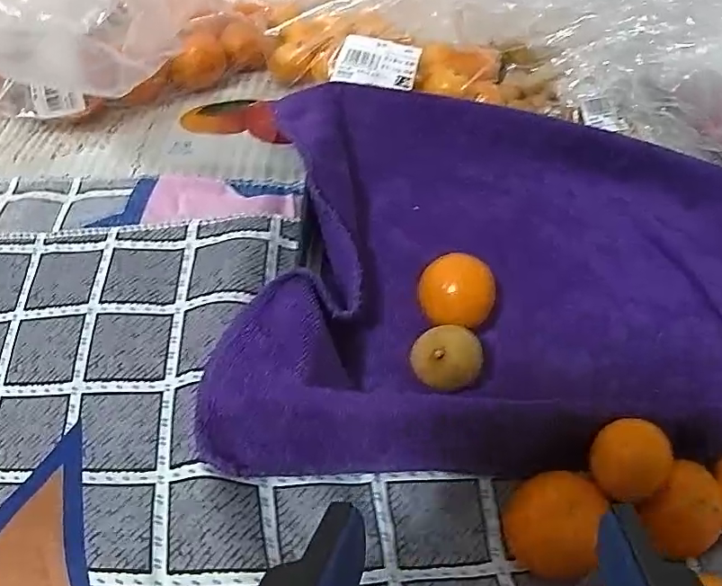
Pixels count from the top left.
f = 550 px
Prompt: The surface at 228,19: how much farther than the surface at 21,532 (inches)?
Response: 8.0 inches

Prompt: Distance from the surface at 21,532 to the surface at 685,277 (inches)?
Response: 14.2 inches

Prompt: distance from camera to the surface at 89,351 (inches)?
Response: 8.5 inches

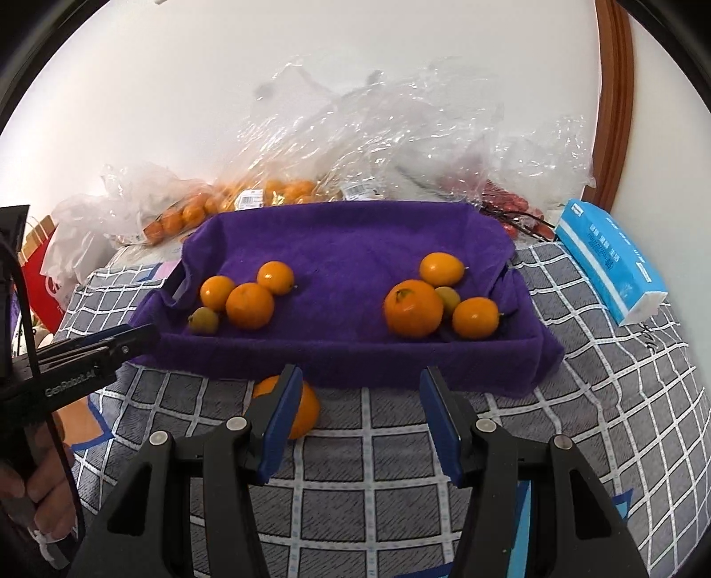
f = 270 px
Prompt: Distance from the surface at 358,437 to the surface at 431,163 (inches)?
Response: 11.4 inches

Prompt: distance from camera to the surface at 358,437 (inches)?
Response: 6.2 inches

